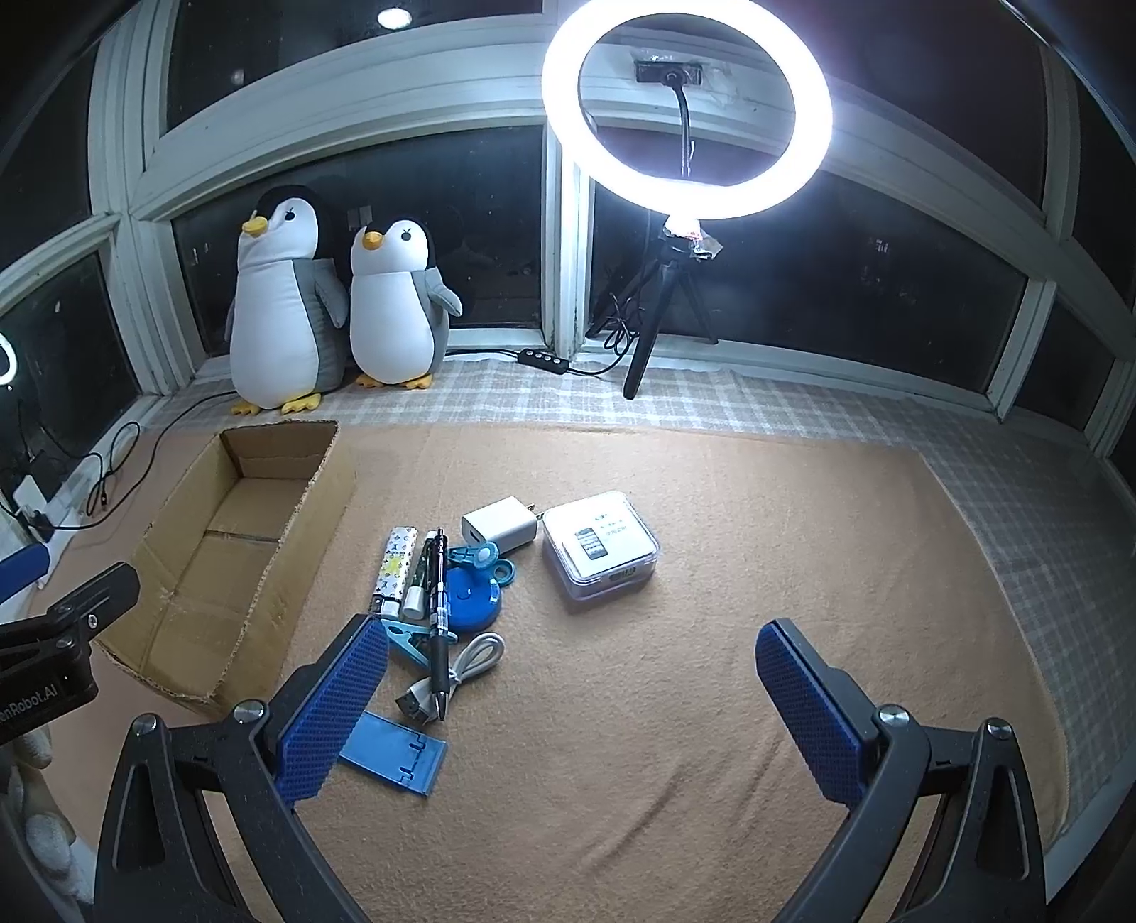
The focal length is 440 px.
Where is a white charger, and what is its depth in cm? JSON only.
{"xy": [500, 530], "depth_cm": 31.1}
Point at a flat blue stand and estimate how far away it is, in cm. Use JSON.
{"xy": [393, 753], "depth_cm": 21.1}
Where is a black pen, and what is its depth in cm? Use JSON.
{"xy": [436, 618], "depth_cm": 25.9}
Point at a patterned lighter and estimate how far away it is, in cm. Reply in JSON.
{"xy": [393, 569], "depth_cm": 30.4}
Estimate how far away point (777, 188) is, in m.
0.30
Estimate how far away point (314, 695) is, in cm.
7.1
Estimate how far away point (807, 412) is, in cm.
50.1
